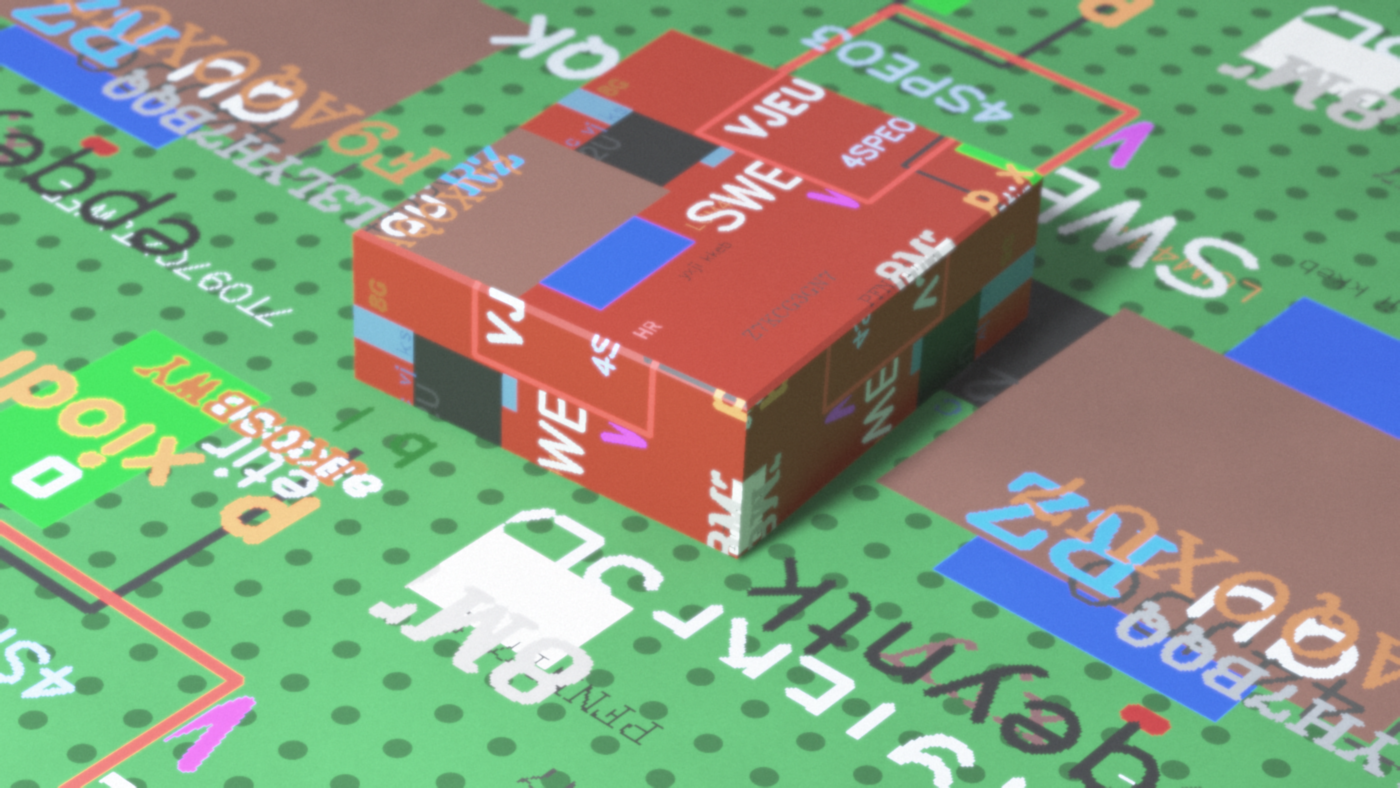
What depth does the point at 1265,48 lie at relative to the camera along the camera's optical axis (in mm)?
644

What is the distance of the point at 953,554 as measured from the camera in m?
0.514

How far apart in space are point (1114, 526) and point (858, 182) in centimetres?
6.9

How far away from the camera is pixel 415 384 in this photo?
1.755ft

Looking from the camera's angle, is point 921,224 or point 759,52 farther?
point 759,52

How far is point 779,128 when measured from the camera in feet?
1.828

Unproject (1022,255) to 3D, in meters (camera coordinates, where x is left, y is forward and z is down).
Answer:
(-0.051, 0.555, -0.022)

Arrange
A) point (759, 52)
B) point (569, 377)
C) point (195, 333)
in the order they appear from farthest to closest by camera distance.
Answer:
point (759, 52) → point (195, 333) → point (569, 377)

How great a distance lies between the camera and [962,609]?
19.84 inches

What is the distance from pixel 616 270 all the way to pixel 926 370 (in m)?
0.054

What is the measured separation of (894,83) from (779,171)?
0.283 ft

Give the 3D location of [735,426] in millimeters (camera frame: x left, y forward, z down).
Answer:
(-5, 497, 5)

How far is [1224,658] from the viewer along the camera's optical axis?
0.497 m

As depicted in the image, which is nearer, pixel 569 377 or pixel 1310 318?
pixel 569 377

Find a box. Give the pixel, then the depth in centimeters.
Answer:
(696, 286), 51.9 centimeters

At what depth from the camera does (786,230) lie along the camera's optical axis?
1.746 ft

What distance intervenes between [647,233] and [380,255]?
4.1 centimetres

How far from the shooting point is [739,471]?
501 millimetres
